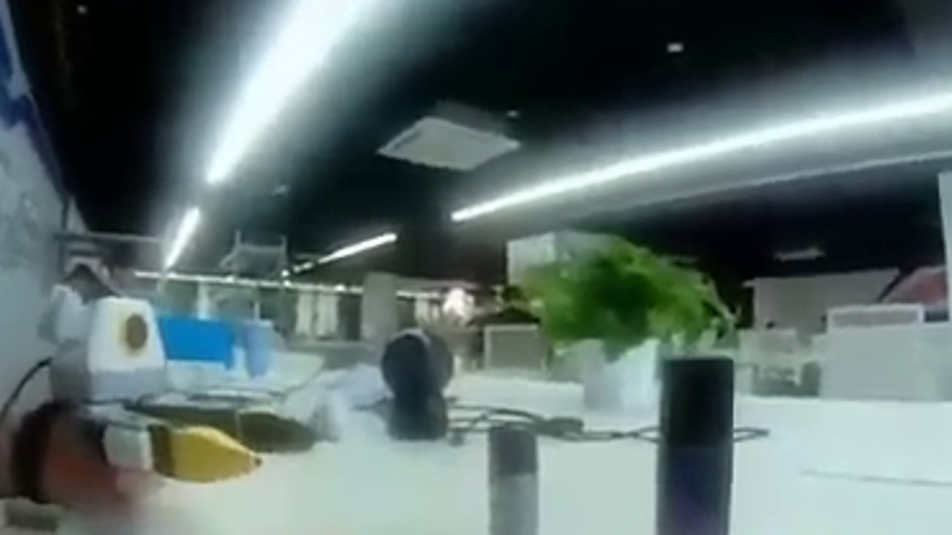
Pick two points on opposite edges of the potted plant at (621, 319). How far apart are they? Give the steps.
Actual size ≈ 26.3 cm
Endpoints: (574, 349), (697, 273)
Size in the image = √((697 − 574)² + (349 − 273)²) = 145 px
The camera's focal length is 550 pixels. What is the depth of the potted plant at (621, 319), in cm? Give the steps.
Depth = focal length × actual size / size in the image = 550 × 26.3 / 145 = 99.8 cm
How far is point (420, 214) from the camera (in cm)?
556.5
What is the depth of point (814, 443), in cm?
61.7
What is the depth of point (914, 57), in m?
2.76
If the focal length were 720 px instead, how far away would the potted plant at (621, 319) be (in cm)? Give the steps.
Depth = focal length × actual size / size in the image = 720 × 26.3 / 145 = 130.6 cm
